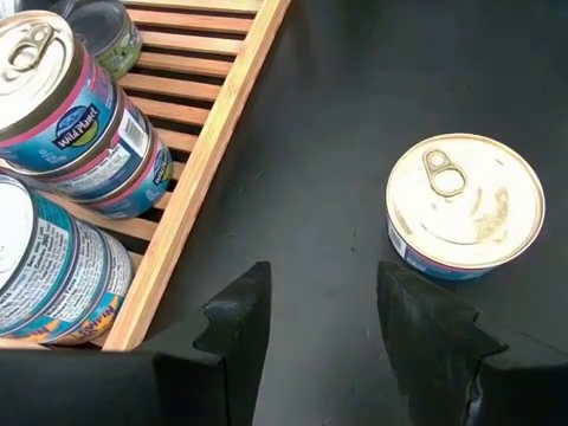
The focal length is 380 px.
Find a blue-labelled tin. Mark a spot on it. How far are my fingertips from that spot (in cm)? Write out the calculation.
Where the fingertips would meet: pixel (322, 283), depth: about 11.0 cm
Blue-labelled tin: pixel (465, 207), depth: about 21.2 cm
Forward = object depth - fingertip depth = 21.2 - 11.0 = 10.2 cm
Right of the fingertips: about 8.9 cm
Down from the fingertips: about -2.4 cm
Total distance = sqrt(forward^2 + right^2 + down^2) = sqrt(10.2^2 + 8.9^2 + (-2.4)^2) = 13.7 cm
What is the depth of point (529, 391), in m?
0.042
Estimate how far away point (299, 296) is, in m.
0.258
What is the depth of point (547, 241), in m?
0.243
